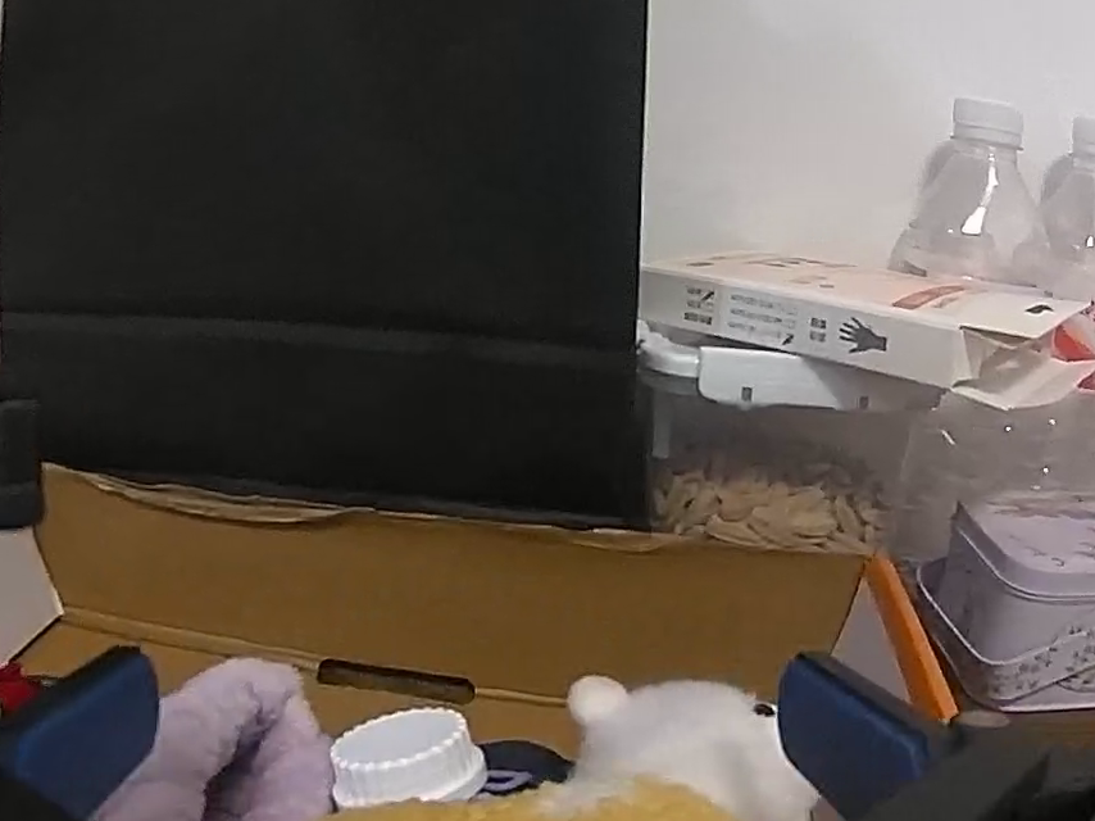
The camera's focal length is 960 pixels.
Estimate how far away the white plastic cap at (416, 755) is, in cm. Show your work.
Actual span ≈ 3.9 cm
Edge pixels: (332, 762), (481, 750)
Span in pixels = sqrt((481 - 332)^2 + (762 - 750)^2) = 149 px
Depth = focal length * actual span / span in pixels = 960 * 3.9 / 149 = 25.1 cm
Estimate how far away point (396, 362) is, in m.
0.337
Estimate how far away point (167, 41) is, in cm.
31.7
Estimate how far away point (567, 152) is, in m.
0.300
